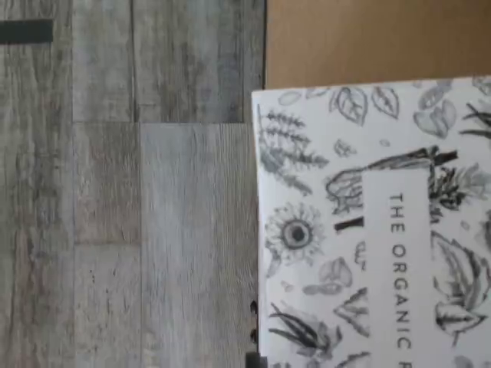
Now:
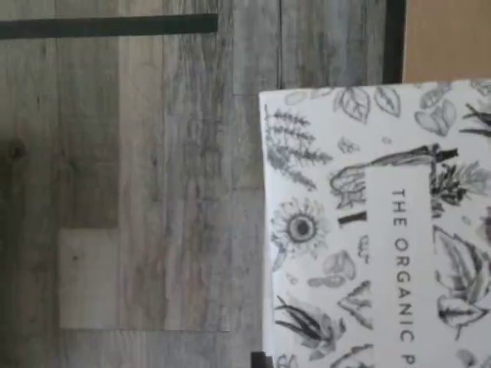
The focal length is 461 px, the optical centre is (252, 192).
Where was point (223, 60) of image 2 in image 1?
[60, 77]
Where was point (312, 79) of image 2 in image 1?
[175, 101]
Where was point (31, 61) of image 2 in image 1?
out of view
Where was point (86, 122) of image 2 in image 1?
out of view
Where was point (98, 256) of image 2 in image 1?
out of view
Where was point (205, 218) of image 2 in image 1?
[40, 280]
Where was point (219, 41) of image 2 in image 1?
[54, 54]
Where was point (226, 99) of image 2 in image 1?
[65, 127]
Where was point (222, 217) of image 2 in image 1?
[62, 279]
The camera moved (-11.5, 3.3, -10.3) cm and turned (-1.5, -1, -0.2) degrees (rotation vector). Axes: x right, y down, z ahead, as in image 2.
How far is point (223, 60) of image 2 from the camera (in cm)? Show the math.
In image 1: (60, 77)
Lens distortion: small
Without the rotation = (60, 77) rotated by (1.5, 1, 0.2) degrees = (69, 64)
Parallax in x = 69 - 223 = -154 px
Pixels from centre = 69 - 252 = -183 px
Depth = (focal length · move right - pixels from centre · move ahead) / parallax = (461 · (-11.5) - (-183) · (-10.3)) / (-154) = (-5301.5 - 1884.9) / (-154) = -7186.4 / (-154) = 46.7 cm
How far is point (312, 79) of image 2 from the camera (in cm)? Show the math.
In image 1: (175, 101)
Lens distortion: small
Without the rotation = (175, 101) rotated by (1.5, 1, 0.2) degrees = (183, 88)
Parallax in x = 183 - 312 = -129 px
Pixels from centre = 183 - 252 = -69 px
Depth = (focal length · move right - pixels from centre · move ahead) / parallax = (461 · (-11.5) - (-69) · (-10.3)) / (-129) = (-5301.5 - 710.7) / (-129) = -6012.2 / (-129) = 46.6 cm
